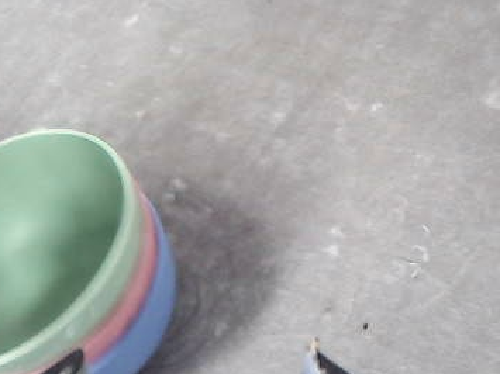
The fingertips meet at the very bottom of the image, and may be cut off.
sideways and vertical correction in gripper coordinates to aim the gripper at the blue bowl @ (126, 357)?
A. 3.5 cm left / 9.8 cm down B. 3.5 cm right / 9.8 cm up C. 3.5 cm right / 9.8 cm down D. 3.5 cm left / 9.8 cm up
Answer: A
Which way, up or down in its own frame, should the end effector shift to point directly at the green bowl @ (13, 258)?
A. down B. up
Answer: A
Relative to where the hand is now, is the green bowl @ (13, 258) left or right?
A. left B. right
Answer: A
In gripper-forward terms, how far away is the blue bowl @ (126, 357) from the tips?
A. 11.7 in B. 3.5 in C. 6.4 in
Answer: C
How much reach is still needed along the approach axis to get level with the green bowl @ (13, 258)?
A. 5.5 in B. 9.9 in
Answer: B
